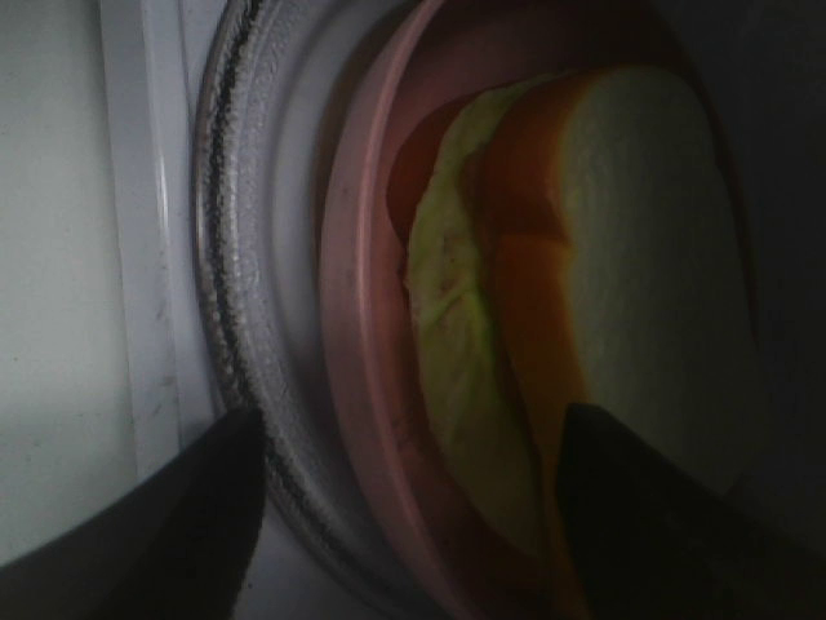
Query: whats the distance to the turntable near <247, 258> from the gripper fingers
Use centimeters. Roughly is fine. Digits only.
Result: 6
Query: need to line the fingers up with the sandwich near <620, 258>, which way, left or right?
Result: right
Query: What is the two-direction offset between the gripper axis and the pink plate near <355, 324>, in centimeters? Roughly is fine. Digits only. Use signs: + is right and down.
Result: (-1, -2)
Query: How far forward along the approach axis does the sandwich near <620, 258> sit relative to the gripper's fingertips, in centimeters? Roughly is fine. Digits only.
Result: 5
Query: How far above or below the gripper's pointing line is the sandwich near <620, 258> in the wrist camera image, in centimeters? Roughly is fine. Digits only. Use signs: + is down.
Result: -2
